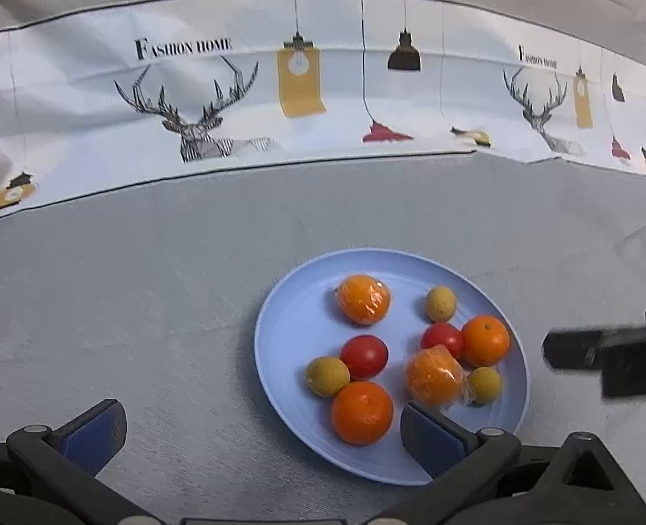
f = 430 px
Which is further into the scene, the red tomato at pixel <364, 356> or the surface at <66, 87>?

the surface at <66, 87>

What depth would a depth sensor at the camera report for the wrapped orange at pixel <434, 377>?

10.2 inches

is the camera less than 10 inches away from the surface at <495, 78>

no

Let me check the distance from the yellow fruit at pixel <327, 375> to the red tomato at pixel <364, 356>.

1.2 inches

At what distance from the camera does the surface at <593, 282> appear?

16.3 inches

